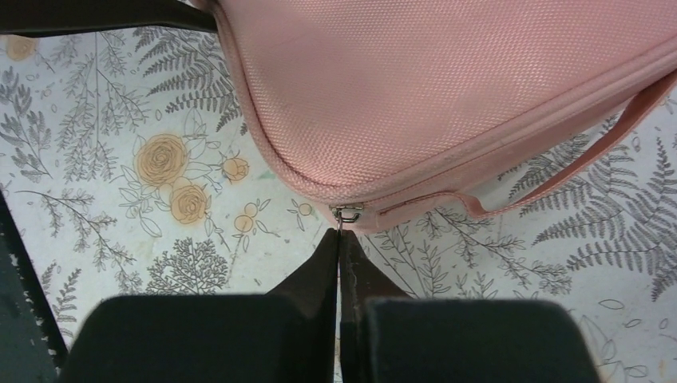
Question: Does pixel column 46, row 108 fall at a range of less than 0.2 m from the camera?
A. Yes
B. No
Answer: B

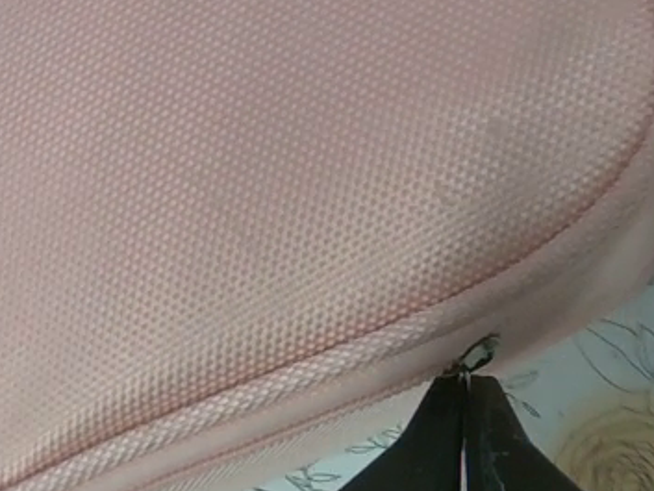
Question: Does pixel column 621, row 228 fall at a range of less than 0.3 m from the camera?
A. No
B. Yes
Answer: B

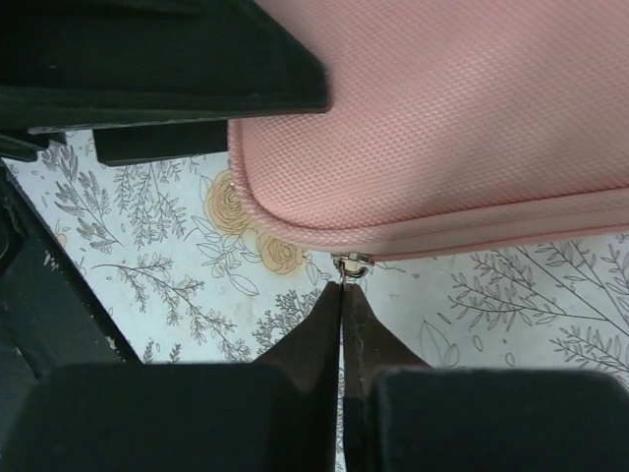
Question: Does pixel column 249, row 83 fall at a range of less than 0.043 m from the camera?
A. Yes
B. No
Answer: B

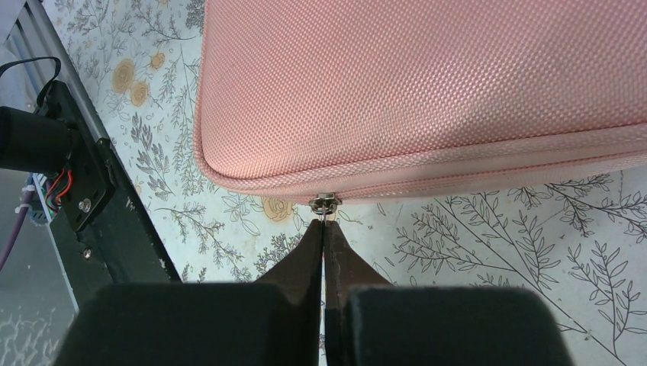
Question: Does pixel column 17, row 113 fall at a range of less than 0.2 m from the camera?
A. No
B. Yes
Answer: A

